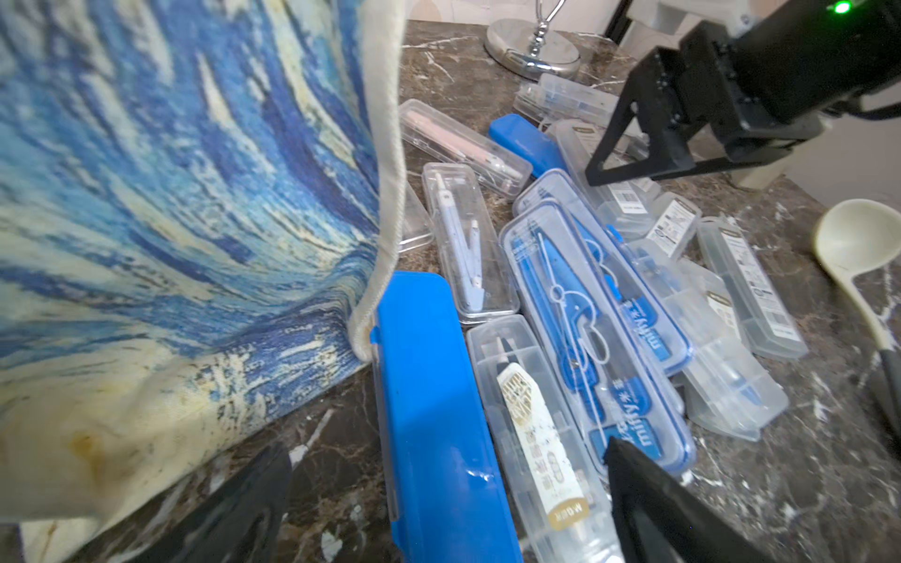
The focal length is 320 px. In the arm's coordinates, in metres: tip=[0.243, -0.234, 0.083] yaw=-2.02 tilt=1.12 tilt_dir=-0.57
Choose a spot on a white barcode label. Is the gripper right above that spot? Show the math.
White barcode label: at (777, 317)
Spot straight below the gripper: (417, 481)
Gap right in the image ≈ 0.285 m
Gap up in the image ≈ 0.112 m
Image right, in the arm's axes = (cos(yaw), sin(yaw)) = (cos(-2.02), sin(-2.02)) = (-0.434, -0.901)
Image up, in the arm's axes = (-sin(yaw), cos(yaw)) = (0.901, -0.434)
Move = gap right * image right + gap up * image up = 0.285 * (-0.434, -0.901) + 0.112 * (0.901, -0.434) = (-0.023, -0.305) m
Goal = tip + move = (0.243, -0.234) + (-0.023, -0.305) = (0.220, -0.539) m
Distance to move = sqrt((-0.023)^2 + (-0.305)^2) = 0.306 m
Lined up (within 0.02 m)? 0.306 >= 0.02, so no
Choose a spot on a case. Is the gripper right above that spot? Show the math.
Case: at (555, 487)
Spot straight below the gripper: (417, 481)
Gap right in the image ≈ 0.066 m
Gap up in the image ≈ -0.001 m
Image right, in the arm's axes = (cos(yaw), sin(yaw)) = (cos(-2.02), sin(-2.02)) = (-0.434, -0.901)
Image up, in the arm's axes = (-sin(yaw), cos(yaw)) = (0.901, -0.434)
Move = gap right * image right + gap up * image up = 0.066 * (-0.434, -0.901) + (-0.001) * (0.901, -0.434) = (-0.030, -0.059) m
Goal = tip + move = (0.243, -0.234) + (-0.030, -0.059) = (0.213, -0.293) m
Distance to move = sqrt((-0.030)^2 + (-0.059)^2) = 0.066 m
Lined up (within 0.02 m)? 0.066 >= 0.02, so no
